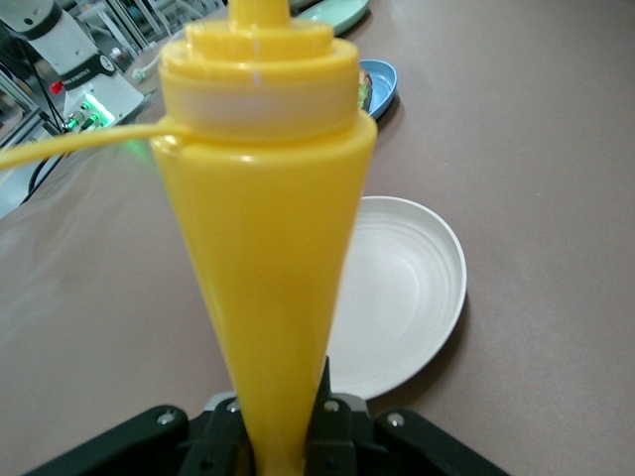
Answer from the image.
What's the camera's distance to the point at x=170, y=132? Round it. Say it as you would aloud.
Seven centimetres.
Depth comparison between the point at x=165, y=421 and the point at x=303, y=42: which is farther?
The point at x=165, y=421.
Is the point at x=125, y=94 nearer to the camera than the point at x=206, y=359, or the other way round?
The point at x=206, y=359.
